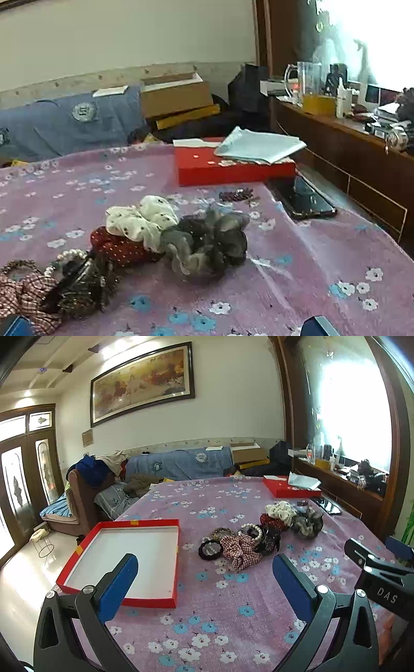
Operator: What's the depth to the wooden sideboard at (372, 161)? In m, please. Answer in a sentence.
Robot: The distance from the camera to the wooden sideboard at (372, 161) is 0.654 metres.
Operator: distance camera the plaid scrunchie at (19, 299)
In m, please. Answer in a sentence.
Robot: Along the camera's viewing axis, the plaid scrunchie at (19, 299) is 0.273 metres out.
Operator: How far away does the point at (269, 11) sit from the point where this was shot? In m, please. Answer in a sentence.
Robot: Seen from the camera, the point at (269, 11) lies at a depth of 1.431 metres.
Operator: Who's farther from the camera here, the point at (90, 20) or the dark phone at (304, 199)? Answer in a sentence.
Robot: Of the two, the point at (90, 20) and the dark phone at (304, 199), the farther is the point at (90, 20).
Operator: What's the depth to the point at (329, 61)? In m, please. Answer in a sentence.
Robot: Along the camera's viewing axis, the point at (329, 61) is 1.237 metres out.
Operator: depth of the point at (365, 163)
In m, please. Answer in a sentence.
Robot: The point at (365, 163) sits 0.678 metres from the camera.
